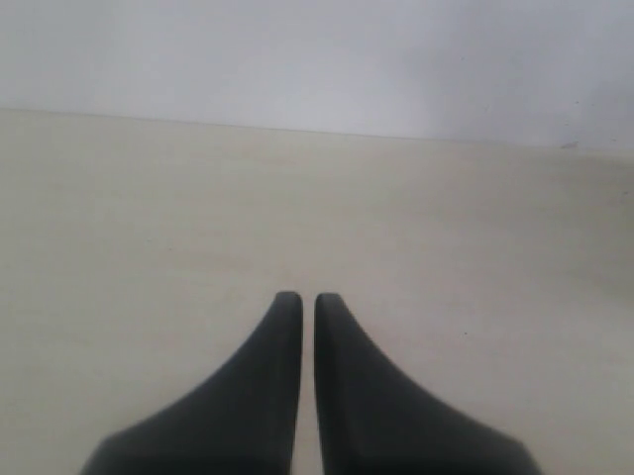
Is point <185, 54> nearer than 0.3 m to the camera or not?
No.
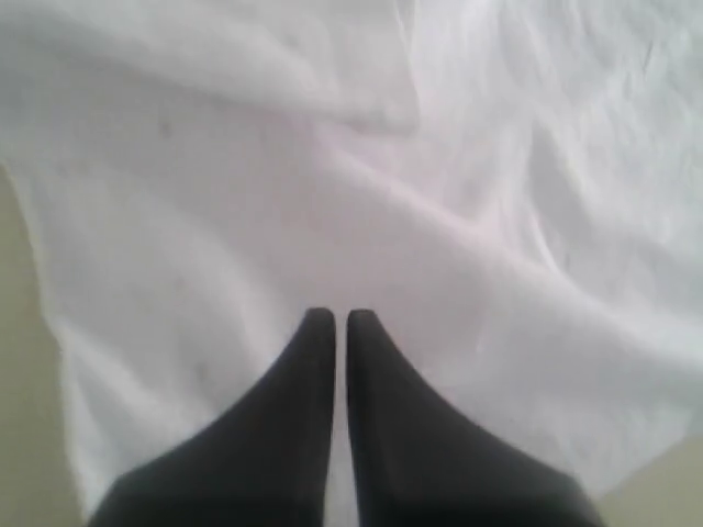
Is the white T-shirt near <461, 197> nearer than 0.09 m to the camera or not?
No.
